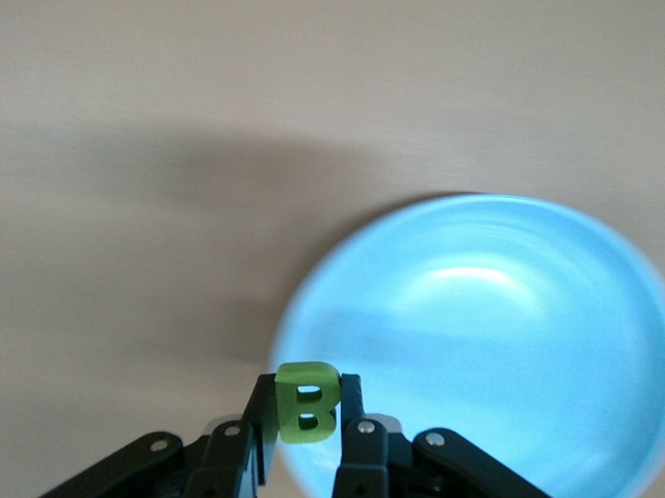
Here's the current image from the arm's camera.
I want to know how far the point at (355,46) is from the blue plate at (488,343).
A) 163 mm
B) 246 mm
A) 163 mm
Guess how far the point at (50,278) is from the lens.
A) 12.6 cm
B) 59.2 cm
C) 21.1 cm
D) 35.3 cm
C) 21.1 cm
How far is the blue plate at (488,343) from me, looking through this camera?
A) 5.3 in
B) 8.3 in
B) 8.3 in
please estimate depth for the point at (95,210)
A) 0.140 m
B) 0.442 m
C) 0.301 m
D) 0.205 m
D) 0.205 m
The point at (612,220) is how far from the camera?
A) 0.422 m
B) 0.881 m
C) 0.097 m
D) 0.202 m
D) 0.202 m
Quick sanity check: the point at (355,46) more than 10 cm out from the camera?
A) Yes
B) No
A) Yes
